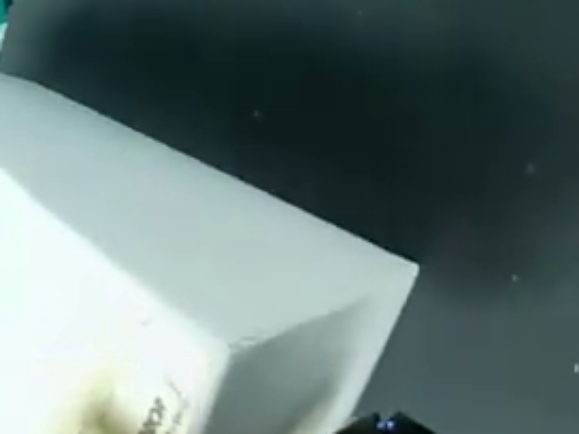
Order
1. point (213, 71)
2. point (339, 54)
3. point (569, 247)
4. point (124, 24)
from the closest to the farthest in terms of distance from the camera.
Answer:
point (569, 247)
point (339, 54)
point (213, 71)
point (124, 24)

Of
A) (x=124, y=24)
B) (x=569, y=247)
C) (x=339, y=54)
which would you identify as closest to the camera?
(x=569, y=247)

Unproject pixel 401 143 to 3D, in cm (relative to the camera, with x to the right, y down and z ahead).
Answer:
(4.4, -3.0, 17.7)

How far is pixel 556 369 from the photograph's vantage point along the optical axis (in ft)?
0.48

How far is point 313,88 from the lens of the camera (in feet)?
0.64

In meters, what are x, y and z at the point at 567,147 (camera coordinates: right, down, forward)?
(0.106, -0.030, 0.150)

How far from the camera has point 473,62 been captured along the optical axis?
0.17 meters

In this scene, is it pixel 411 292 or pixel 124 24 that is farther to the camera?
pixel 124 24

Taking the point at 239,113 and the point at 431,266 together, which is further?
the point at 239,113

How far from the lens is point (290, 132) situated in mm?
197

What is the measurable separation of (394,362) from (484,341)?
38mm

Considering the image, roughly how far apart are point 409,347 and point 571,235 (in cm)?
7.9

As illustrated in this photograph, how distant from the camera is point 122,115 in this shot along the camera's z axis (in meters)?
0.24

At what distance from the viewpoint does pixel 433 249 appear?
16.9 centimetres

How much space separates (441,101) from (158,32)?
162 mm

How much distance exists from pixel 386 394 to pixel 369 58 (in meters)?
0.14

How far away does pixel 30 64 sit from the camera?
0.949ft

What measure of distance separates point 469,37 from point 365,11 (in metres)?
0.05

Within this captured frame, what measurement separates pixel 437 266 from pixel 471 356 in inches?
1.52

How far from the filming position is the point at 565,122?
151 mm

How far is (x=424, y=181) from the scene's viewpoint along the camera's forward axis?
0.566 feet

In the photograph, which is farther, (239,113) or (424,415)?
(239,113)

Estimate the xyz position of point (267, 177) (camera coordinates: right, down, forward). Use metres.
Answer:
(-0.010, -0.017, 0.200)
